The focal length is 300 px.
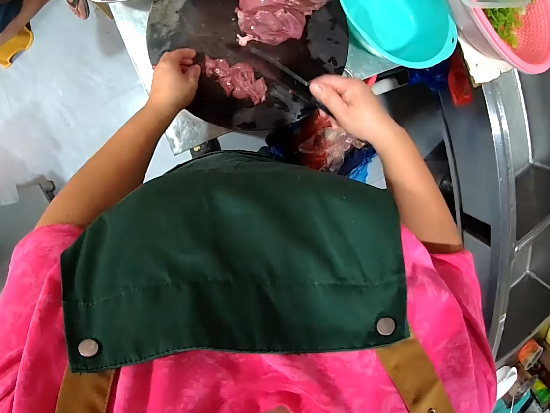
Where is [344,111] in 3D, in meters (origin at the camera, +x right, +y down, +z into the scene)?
(0.088, -0.112, 0.349)

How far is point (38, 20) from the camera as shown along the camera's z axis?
943 mm

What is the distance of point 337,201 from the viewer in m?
0.220

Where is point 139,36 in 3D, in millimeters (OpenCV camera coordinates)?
(-237, -315, 451)

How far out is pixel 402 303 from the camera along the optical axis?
7.44 inches

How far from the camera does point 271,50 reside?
45.8 centimetres

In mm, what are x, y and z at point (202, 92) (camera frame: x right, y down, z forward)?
(-116, -190, 467)

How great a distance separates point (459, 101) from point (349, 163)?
0.418 meters

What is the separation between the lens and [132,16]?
0.441m

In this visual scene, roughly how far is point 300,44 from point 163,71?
0.770ft

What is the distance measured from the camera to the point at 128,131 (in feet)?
1.091

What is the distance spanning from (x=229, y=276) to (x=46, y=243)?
18.7 cm

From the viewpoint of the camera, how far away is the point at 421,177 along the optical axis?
0.341 m

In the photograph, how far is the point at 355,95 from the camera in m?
0.342

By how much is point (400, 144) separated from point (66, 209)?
1.285 ft

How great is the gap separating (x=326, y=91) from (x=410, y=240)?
0.686 feet

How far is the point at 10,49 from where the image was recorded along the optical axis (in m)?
0.937
